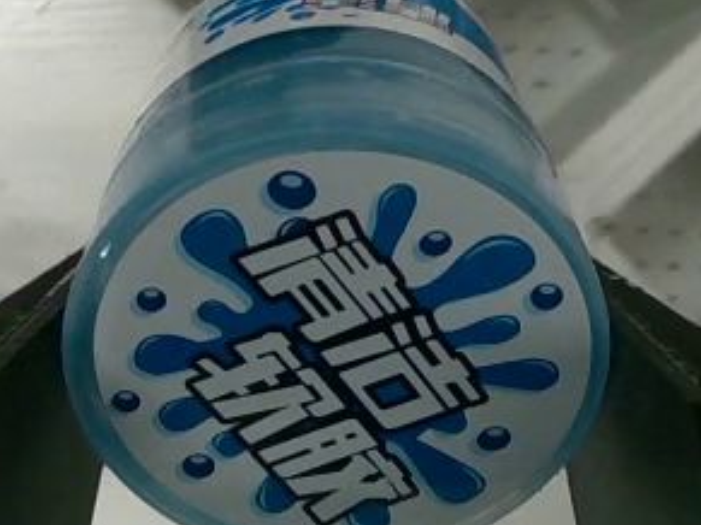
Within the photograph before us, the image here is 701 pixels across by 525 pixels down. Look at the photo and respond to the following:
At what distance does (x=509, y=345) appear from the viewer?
10.9cm

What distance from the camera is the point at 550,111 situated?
341 millimetres

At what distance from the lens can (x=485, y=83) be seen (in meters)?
0.118

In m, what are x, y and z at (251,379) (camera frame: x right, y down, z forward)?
(-0.011, 0.013, 0.111)

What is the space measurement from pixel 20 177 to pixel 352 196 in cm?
27.9

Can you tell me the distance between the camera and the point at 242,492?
4.76 inches

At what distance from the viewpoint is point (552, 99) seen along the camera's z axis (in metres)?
0.342

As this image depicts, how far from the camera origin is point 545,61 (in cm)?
34.1

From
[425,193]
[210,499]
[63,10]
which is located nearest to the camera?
[425,193]

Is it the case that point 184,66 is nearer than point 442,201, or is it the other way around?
point 442,201

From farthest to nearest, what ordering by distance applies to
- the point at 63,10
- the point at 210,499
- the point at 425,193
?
the point at 63,10 > the point at 210,499 > the point at 425,193

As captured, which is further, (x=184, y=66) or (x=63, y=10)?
(x=63, y=10)

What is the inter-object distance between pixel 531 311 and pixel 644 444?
1.8cm

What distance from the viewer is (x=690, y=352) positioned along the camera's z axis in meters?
0.100

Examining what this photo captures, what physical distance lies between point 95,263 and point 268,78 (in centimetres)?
2.8

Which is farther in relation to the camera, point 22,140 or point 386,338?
point 22,140

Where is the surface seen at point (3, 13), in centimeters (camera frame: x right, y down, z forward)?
(-13.0, -9.3, 34.4)

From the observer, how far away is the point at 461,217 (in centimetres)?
10.0

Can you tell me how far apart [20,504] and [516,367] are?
5.6 cm

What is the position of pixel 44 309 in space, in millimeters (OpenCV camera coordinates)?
(-37, 6, 116)

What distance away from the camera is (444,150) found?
0.096 metres

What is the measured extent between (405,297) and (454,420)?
0.061 feet

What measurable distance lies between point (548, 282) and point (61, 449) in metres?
0.061
